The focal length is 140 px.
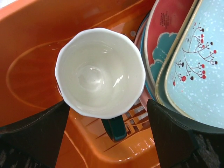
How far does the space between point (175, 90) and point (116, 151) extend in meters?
0.194

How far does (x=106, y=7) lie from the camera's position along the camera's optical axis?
15.2 centimetres

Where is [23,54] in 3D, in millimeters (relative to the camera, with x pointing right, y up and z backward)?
(-88, 29, -133)

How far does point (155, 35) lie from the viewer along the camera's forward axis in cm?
16.8

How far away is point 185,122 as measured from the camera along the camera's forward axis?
0.273 feet

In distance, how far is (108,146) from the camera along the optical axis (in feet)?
0.868

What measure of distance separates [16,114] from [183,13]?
8.60 inches

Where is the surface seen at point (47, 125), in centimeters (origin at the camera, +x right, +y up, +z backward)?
(-4.8, -3.0, -10.0)

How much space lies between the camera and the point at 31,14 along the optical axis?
0.307 ft

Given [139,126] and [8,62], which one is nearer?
[8,62]

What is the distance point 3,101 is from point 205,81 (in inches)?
7.75

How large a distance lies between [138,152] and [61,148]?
165 mm

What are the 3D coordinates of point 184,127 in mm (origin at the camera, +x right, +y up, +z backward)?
(39, -23, -74)

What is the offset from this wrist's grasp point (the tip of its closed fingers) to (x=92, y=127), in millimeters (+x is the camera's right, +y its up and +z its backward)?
(-32, -59, -104)

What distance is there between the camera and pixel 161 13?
16.6cm

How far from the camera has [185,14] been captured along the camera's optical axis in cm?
17.0

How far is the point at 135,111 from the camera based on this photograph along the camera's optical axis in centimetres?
26.1

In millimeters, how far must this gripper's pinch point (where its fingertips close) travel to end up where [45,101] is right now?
94

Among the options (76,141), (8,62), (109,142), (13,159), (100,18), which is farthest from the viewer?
(109,142)

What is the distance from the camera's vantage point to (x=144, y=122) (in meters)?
0.266

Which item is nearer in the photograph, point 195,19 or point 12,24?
point 12,24

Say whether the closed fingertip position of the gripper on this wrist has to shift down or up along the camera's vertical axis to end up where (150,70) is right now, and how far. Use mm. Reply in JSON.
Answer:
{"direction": "up", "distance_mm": 36}

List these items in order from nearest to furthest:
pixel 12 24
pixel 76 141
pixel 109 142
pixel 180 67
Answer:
pixel 12 24 < pixel 180 67 < pixel 76 141 < pixel 109 142

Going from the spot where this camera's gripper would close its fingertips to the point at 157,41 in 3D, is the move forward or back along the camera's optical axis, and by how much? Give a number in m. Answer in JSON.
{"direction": "forward", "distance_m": 0.020}

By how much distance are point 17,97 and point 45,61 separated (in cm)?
6.1

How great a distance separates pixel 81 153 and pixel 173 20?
0.751 feet

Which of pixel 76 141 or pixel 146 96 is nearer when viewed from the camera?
pixel 146 96
